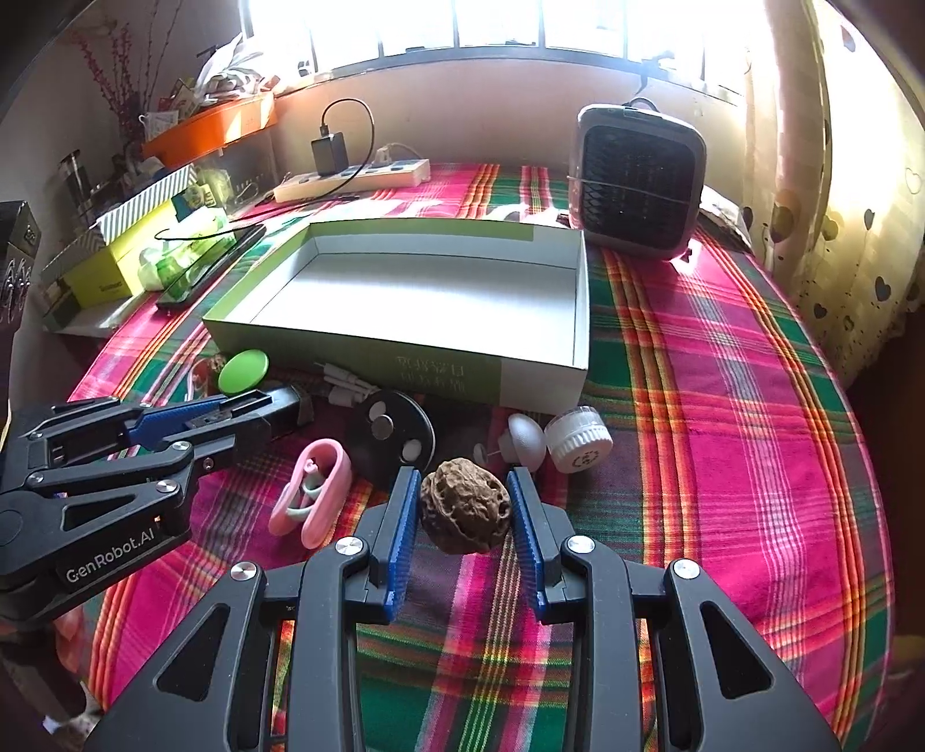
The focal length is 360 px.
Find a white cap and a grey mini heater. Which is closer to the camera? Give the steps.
White cap: pixel (579, 439), depth ~ 13.4 cm
Grey mini heater: pixel (637, 165), depth ~ 21.4 cm
Depths: 13.4 < 21.4
Closer: white cap
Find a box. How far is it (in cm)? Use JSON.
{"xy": [463, 309], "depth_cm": 23.0}
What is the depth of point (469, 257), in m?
0.273
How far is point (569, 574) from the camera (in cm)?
7.2
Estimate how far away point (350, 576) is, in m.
0.072
